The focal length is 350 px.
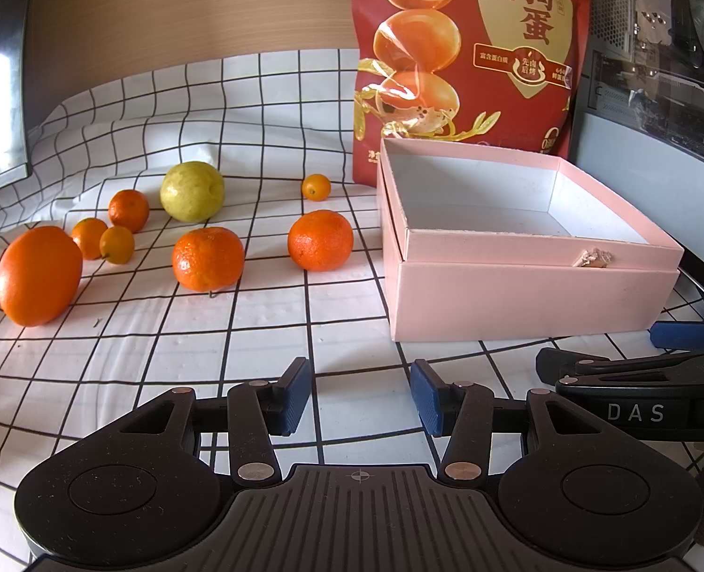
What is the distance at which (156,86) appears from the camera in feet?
1.128

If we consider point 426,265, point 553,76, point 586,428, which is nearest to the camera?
point 586,428

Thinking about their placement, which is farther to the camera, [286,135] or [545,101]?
[286,135]

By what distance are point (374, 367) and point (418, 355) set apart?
2.6cm

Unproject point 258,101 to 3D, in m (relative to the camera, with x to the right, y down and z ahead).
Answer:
(-0.116, -0.227, 0.380)

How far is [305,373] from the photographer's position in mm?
132

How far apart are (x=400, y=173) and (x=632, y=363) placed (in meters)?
0.274

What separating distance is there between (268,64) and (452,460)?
43.7 centimetres

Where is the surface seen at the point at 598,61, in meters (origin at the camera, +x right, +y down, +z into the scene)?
(0.327, -0.300, 0.307)

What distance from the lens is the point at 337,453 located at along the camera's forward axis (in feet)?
0.452

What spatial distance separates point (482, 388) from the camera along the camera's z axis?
0.095 meters

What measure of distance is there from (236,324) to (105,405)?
9.5 centimetres

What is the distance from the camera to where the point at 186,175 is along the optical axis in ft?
0.944

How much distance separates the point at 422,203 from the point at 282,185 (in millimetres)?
153

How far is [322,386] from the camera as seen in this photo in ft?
0.552

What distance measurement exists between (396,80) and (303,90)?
12.7cm

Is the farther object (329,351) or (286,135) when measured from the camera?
(286,135)

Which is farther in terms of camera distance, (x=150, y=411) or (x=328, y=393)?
(x=328, y=393)

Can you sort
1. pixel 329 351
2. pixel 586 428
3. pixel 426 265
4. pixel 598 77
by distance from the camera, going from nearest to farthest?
pixel 586 428 → pixel 426 265 → pixel 329 351 → pixel 598 77

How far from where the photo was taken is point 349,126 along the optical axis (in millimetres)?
408

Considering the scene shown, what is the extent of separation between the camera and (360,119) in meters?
0.356

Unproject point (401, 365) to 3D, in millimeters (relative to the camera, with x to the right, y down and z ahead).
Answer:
(26, 42, 179)

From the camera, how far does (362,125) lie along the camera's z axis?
0.359 meters
